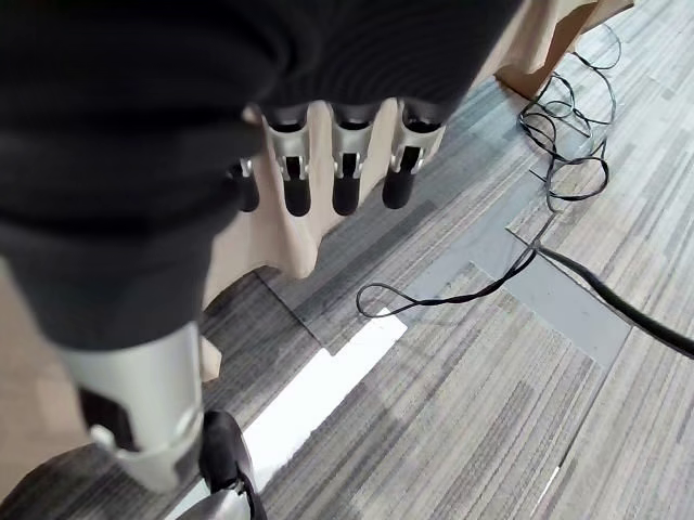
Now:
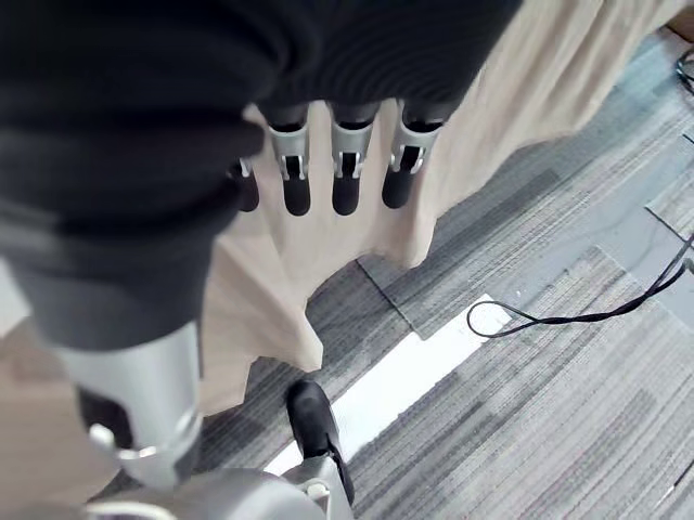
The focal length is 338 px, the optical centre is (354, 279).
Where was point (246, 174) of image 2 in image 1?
on the gripper
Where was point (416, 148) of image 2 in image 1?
on the gripper
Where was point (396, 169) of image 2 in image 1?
on the gripper
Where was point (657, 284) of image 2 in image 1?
on the gripper
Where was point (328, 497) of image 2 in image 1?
out of view
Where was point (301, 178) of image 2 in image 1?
on the gripper
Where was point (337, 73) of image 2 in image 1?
on the gripper
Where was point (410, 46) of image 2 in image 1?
on the gripper
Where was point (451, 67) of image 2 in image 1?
on the gripper
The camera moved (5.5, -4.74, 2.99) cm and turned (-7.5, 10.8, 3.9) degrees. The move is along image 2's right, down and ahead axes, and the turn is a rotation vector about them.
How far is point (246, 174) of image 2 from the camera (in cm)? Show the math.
Match in image 1: it moves with the camera, so can't triangulate
Estimated depth ≈ 34.3 cm
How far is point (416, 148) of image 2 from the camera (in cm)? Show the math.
Match in image 1: it moves with the camera, so can't triangulate
Estimated depth ≈ 15.5 cm
